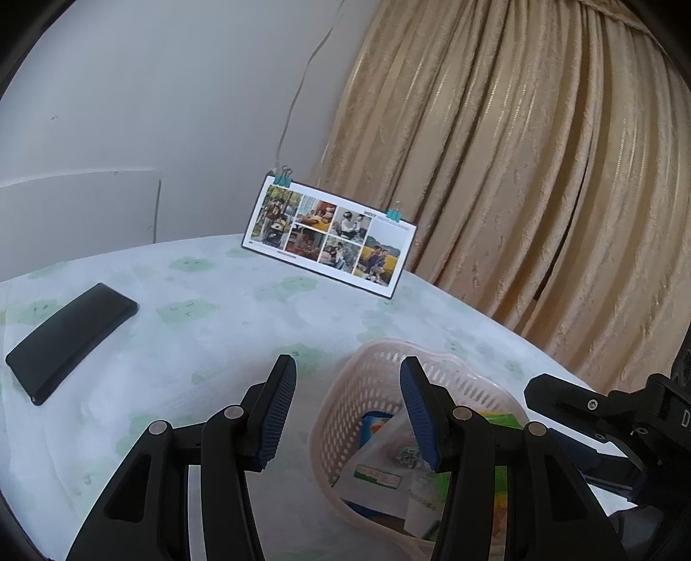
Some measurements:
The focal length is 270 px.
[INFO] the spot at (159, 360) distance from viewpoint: 7.4 inches.
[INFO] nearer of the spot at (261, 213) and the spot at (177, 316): The spot at (177, 316).
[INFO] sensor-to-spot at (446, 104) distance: 29.6 inches.
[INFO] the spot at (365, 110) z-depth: 37.8 inches.
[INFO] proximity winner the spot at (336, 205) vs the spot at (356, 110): The spot at (336, 205).
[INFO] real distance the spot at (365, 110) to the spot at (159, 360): 46.2 inches.
